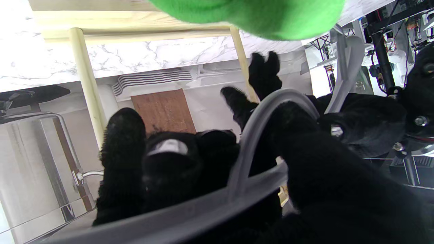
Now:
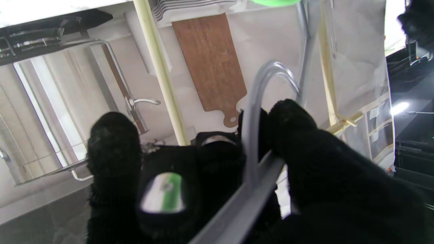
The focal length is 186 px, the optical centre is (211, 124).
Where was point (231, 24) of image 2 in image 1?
[188, 98]
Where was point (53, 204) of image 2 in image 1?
out of view
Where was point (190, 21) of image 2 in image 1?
[149, 95]
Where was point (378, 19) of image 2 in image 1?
[308, 91]
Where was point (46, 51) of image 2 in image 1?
out of view
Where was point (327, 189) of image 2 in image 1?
on the gripper
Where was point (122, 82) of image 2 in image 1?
[71, 155]
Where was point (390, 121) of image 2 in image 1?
hidden
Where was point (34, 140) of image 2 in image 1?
out of view
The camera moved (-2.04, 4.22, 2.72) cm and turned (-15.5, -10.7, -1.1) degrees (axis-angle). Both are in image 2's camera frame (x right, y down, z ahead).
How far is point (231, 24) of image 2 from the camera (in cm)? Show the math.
Match in image 1: (188, 98)
Lens distortion: small
Without the rotation = (188, 98) rotated by (15.5, 10.7, 1.1) degrees = (224, 43)
Parallax in y = 43 - 24 = 19 px
Pixels from centre = 43 - 124 = -81 px
Depth = (focal length * move down - pixels from centre * move ahead) / parallax = (186 * 4.22 - (-81) * 2.72) / 19 = (784.92 - (-220.32)) / 19 = 1005.24 / 19 = 52.9 cm
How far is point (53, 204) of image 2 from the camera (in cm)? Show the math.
Match in image 1: out of view, so can't triangulate
Depth by eye ~ 38.6 cm
